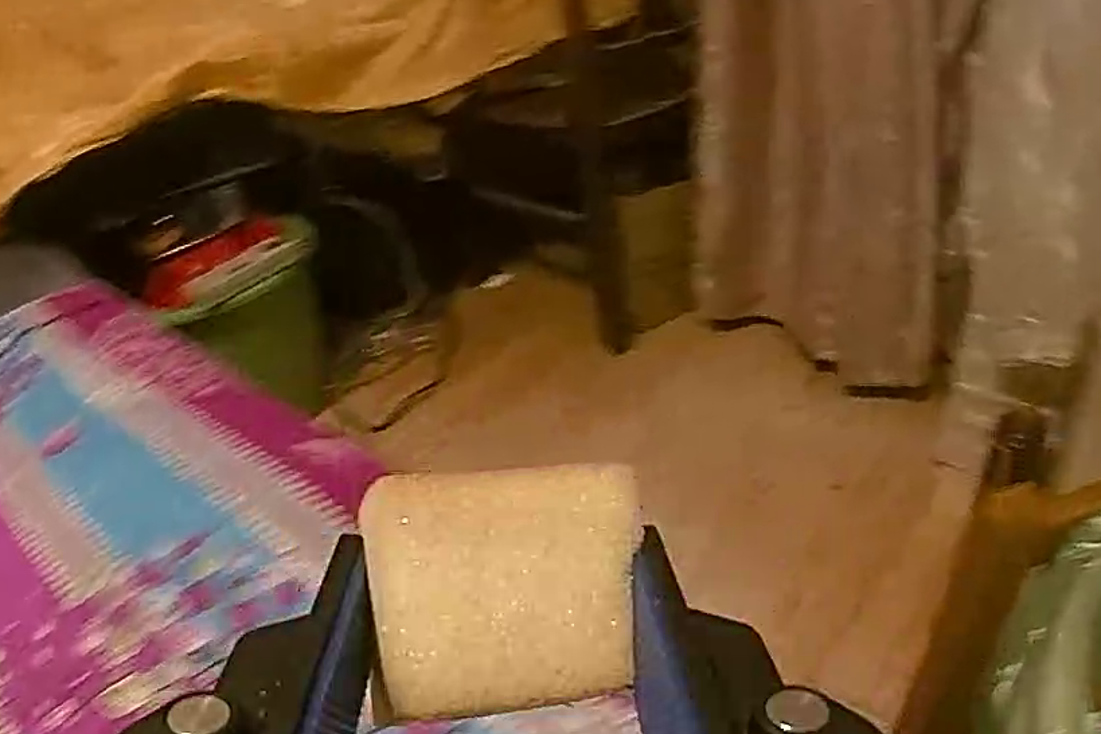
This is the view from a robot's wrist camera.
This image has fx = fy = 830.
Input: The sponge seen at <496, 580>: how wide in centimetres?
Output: approx. 3.4 cm
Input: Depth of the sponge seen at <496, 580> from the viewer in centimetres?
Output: approx. 10.4 cm
